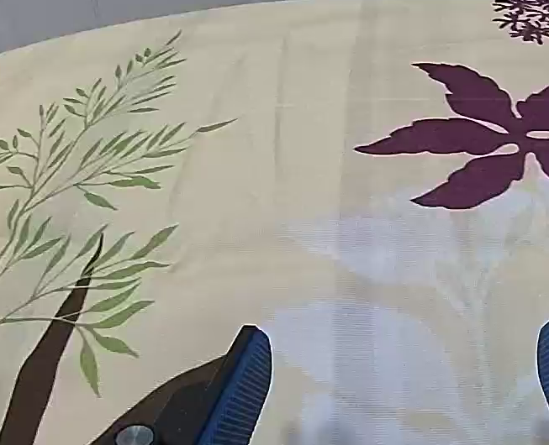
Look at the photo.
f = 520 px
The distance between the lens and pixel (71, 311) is 7.4 in.
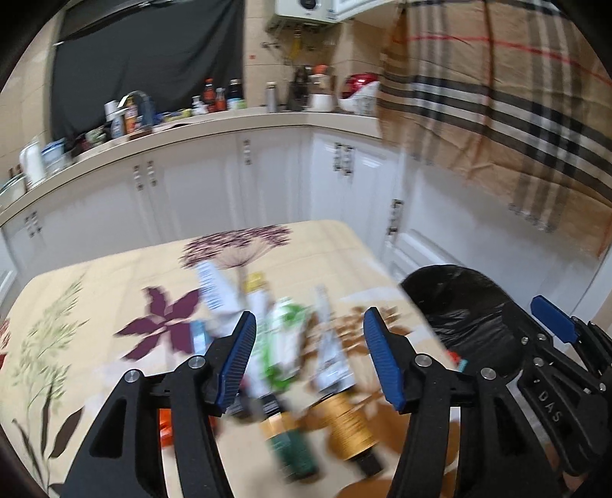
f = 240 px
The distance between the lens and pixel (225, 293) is 8.9 in.
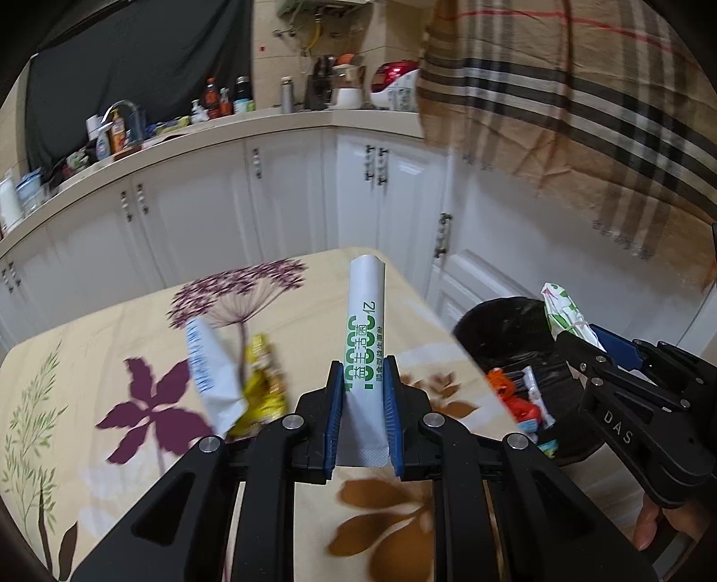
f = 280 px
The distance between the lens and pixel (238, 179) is 33.2 in.
